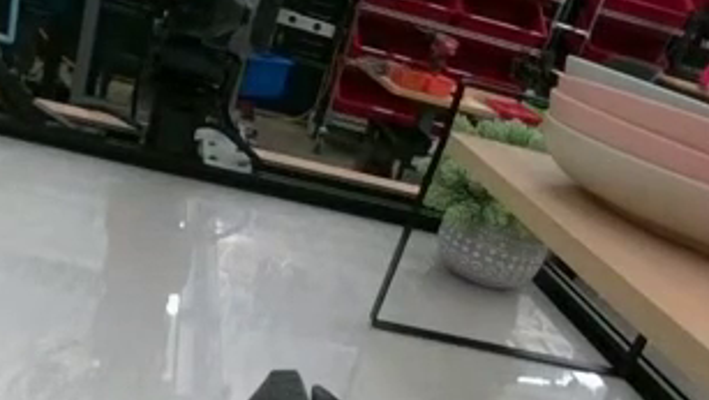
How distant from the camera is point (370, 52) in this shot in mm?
3504

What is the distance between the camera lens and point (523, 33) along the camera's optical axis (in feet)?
12.177

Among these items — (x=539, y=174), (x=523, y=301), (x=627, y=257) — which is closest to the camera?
(x=627, y=257)

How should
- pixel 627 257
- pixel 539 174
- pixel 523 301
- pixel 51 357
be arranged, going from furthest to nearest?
pixel 523 301
pixel 539 174
pixel 51 357
pixel 627 257

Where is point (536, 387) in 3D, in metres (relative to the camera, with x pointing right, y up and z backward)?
(0.118, -0.125, -0.512)

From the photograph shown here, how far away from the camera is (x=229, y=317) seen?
465mm

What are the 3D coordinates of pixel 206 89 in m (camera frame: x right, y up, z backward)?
(-0.143, 0.105, -0.709)

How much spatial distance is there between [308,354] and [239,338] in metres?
0.044

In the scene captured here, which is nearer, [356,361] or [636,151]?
[636,151]

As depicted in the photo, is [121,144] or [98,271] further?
[121,144]

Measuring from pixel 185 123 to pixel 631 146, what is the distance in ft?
1.517

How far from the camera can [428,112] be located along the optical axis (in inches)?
127.42

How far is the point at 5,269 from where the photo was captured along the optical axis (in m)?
0.428

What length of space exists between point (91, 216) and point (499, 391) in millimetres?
317

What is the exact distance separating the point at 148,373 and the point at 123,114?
0.472 meters

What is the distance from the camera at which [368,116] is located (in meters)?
3.343

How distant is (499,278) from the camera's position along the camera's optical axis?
65.5 cm

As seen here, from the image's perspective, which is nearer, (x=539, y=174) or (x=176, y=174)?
(x=539, y=174)

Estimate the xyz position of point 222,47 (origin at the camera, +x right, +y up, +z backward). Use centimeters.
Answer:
(-12.0, 13.6, -67.1)

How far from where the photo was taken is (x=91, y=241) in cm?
50.2

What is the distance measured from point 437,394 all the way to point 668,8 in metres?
3.975

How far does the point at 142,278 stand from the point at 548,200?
10.01 inches

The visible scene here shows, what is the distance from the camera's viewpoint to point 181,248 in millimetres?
543
